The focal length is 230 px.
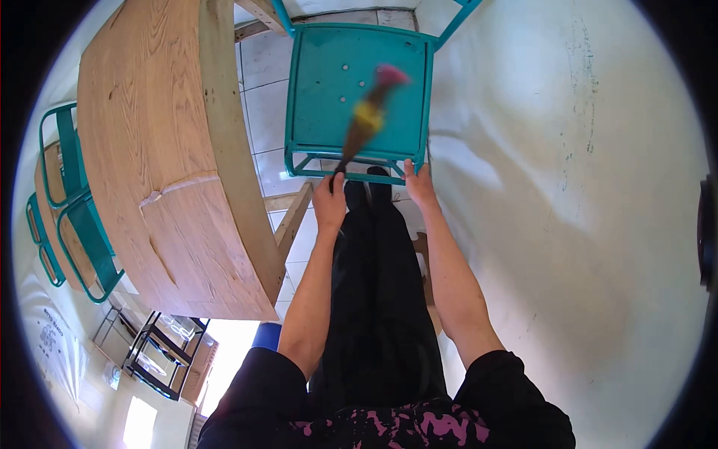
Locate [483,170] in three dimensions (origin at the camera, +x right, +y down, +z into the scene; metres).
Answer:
(0.309, -0.164, 0.528)

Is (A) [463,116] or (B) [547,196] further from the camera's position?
(A) [463,116]

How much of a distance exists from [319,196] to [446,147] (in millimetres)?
525

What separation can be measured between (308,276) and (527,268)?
0.441m

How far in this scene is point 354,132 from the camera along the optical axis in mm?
461

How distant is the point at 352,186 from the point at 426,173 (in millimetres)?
529

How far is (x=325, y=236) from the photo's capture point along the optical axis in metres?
0.442

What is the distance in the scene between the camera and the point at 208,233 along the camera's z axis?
322 mm

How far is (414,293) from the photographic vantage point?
59.8 cm

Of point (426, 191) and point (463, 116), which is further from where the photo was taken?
point (463, 116)

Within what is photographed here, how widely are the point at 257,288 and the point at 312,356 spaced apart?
16.0cm

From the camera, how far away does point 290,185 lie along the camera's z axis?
963mm

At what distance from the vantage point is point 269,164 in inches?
36.48

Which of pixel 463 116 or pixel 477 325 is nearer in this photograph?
pixel 477 325

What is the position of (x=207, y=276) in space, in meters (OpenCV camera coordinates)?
(-0.310, 0.085, 0.368)

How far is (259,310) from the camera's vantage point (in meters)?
0.411

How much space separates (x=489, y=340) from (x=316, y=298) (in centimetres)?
28.3

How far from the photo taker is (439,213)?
43.9 centimetres

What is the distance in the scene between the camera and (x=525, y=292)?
1.303 feet

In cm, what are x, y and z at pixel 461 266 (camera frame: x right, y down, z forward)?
(15.9, 5.5, 35.5)

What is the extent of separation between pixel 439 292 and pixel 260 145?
913mm

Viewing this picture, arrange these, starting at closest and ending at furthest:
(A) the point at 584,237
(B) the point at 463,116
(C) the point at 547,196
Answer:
(A) the point at 584,237 < (C) the point at 547,196 < (B) the point at 463,116

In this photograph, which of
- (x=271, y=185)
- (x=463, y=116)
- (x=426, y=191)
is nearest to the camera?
(x=426, y=191)
